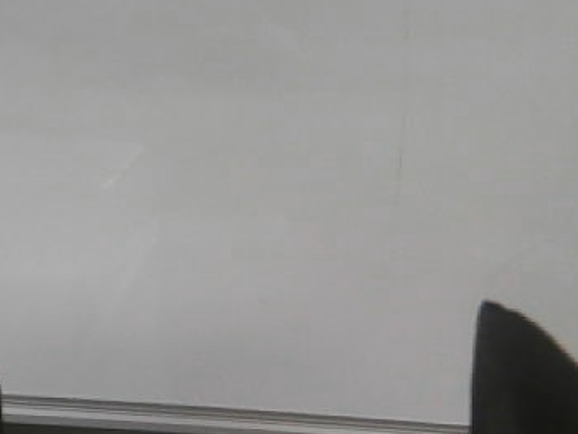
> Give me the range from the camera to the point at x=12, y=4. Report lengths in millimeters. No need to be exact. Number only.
288
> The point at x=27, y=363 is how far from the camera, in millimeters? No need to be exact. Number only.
387
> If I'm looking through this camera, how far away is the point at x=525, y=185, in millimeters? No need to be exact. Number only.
339
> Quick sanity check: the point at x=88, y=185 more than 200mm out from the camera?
yes
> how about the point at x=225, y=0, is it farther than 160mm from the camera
yes
